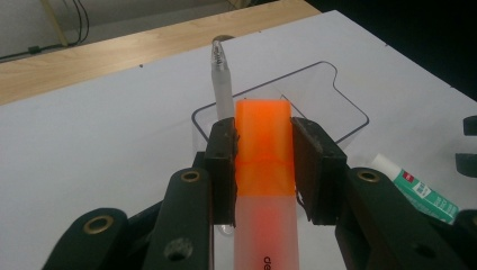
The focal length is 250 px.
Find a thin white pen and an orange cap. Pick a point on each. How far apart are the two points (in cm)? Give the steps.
Thin white pen: pixel (221, 72), depth ≈ 14.1 cm
Orange cap: pixel (263, 160), depth ≈ 9.7 cm
Offset across the image ≈ 5.0 cm
Depth offset = 14.1 - 9.7 = 4.4 cm
Straight-line distance = √(offset across the image² + depth offset²) = √(5.0² + 4.4²) = 6.7 cm
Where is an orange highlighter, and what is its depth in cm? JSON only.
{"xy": [266, 241], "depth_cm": 8.8}
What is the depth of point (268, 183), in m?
0.094
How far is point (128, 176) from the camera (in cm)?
22.8
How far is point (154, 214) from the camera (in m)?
0.072
